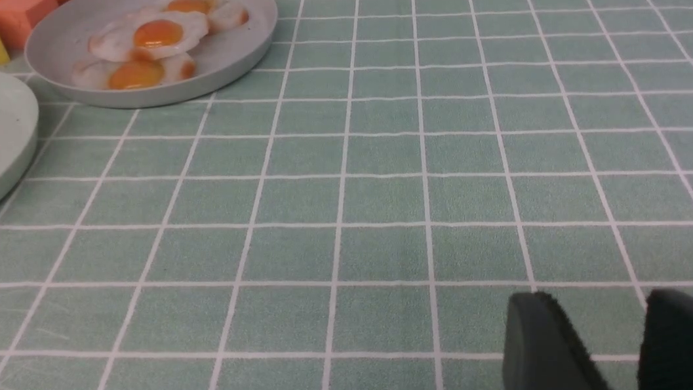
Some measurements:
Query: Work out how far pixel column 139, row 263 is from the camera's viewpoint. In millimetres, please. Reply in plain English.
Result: Pixel column 139, row 263 sits 315 mm from the camera.
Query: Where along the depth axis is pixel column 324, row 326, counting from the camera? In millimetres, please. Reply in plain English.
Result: From the viewpoint of this photo, pixel column 324, row 326 is 276 mm away.
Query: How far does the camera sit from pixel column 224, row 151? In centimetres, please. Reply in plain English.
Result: The distance between the lens and pixel column 224, row 151 is 38.1 cm.
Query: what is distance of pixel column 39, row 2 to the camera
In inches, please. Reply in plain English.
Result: Pixel column 39, row 2 lies at roughly 19.1 in from the camera.
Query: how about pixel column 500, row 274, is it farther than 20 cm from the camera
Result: Yes.
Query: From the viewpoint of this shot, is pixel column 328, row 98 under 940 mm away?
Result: Yes.
